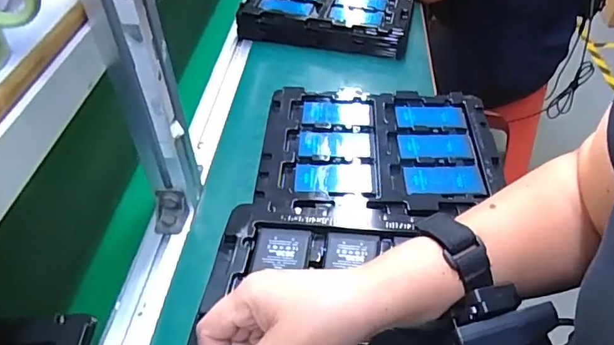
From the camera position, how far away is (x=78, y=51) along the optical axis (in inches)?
16.85

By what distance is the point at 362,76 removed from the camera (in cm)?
80.7

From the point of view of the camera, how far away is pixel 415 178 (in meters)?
0.539

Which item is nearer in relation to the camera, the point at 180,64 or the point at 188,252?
the point at 188,252

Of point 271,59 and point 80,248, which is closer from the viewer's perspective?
point 80,248

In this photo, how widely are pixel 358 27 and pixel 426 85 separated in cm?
14.9

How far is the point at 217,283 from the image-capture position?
392 mm

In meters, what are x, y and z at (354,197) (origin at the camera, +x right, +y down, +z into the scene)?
(0.053, 0.027, 0.518)

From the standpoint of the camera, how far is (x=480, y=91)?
3.823 ft

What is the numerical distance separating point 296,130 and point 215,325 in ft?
1.123

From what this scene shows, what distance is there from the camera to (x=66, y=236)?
70.3 centimetres

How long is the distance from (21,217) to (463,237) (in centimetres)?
59.7

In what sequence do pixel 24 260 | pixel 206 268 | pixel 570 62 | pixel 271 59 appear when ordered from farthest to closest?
pixel 570 62, pixel 271 59, pixel 24 260, pixel 206 268

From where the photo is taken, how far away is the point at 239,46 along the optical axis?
838 mm

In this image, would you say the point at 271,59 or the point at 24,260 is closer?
the point at 24,260

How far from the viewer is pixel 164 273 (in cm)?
50.9

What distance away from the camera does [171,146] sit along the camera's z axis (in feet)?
1.658

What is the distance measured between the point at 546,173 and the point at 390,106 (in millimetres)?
325

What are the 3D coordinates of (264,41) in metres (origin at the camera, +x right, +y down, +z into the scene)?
(-0.065, -0.218, 0.838)

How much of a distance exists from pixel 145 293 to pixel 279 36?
49.2cm

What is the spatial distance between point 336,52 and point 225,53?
188 millimetres

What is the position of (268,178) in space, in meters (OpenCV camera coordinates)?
(-0.040, 0.008, 0.552)

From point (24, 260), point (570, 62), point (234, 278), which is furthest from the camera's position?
point (570, 62)
